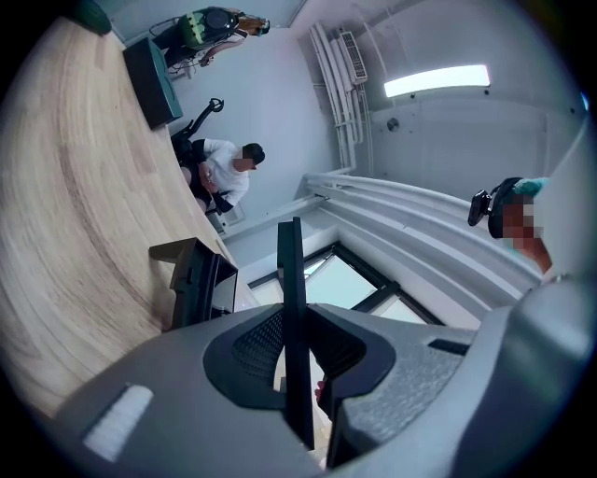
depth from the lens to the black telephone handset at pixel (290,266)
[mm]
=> approx. 113 mm
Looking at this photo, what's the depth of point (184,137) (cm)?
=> approx. 109.6 cm
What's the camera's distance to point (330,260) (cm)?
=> approx. 180.6 cm
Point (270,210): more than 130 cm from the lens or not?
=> yep
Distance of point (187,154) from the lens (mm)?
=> approx. 905 mm
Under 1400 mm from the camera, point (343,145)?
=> nope
